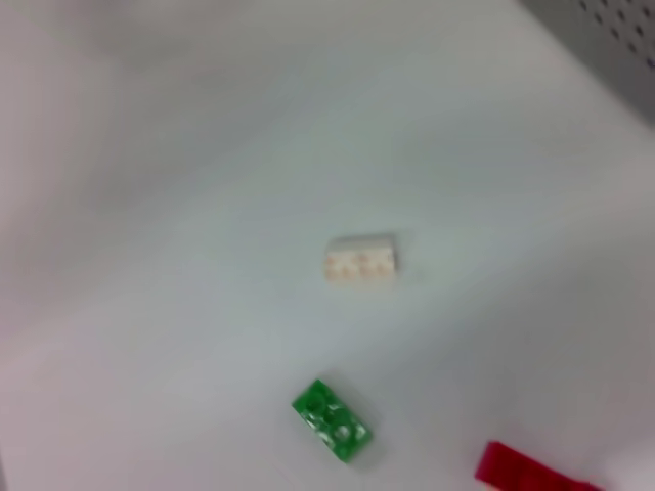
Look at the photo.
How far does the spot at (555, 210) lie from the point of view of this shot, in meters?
Approximately 0.281 meters.
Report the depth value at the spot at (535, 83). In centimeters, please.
31.0 centimeters.
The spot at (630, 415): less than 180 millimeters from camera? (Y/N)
N
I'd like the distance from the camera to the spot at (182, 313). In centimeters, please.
About 29.3 centimeters.
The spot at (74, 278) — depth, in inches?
Approximately 12.3 inches.
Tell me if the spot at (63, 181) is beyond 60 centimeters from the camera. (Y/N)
N
